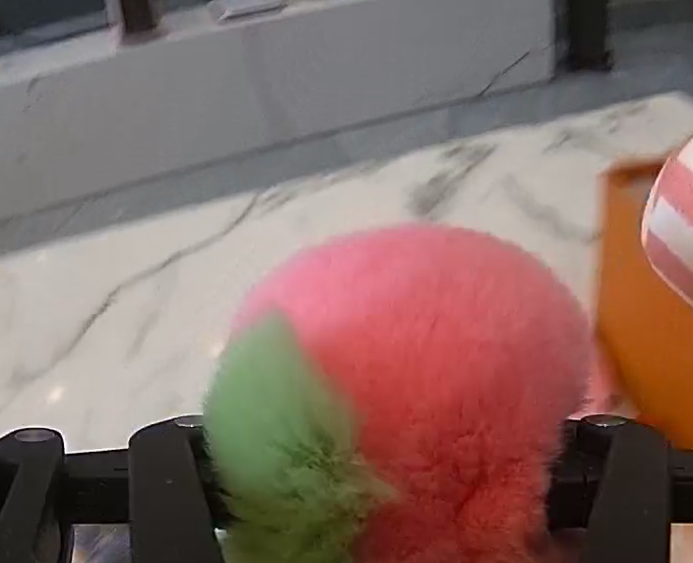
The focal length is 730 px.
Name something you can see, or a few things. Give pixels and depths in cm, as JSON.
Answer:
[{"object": "green tuft", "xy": [288, 436], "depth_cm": 10.0}]

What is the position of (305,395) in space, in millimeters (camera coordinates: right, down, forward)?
(-6, 16, 103)

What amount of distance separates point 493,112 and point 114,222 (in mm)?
905

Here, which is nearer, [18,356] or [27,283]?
[18,356]

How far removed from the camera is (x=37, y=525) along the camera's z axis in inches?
3.02

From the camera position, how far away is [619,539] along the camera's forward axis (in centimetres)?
7.3

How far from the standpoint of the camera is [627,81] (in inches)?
69.89

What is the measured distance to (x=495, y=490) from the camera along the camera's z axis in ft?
0.332

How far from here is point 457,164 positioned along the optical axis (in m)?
0.628

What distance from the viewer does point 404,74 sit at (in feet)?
5.479

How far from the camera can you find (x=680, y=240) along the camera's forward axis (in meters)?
0.158

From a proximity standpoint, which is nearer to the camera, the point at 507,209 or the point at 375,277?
the point at 375,277

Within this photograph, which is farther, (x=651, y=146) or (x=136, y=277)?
(x=651, y=146)

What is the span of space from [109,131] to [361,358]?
1.523 meters

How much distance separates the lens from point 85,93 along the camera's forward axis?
1.441 meters

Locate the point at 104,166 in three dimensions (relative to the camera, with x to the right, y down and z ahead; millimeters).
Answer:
(-531, -242, 1540)

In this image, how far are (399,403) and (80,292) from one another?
47.5cm

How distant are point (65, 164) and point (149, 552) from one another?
1.573 meters
